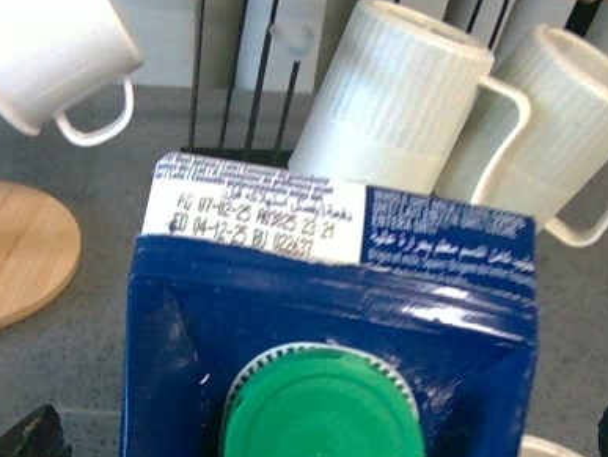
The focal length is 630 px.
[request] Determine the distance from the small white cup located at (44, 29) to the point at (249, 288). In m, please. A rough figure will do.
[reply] Roughly 0.22 metres.
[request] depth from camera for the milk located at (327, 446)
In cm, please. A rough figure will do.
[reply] 9 centimetres from the camera.
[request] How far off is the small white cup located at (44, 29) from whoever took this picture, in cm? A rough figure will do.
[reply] Estimated at 27 centimetres.
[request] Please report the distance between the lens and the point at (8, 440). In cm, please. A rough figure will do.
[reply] It's roughly 8 centimetres from the lens.
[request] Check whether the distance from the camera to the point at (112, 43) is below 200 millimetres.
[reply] No
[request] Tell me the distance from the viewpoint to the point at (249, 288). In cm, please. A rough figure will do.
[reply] Approximately 9 centimetres.
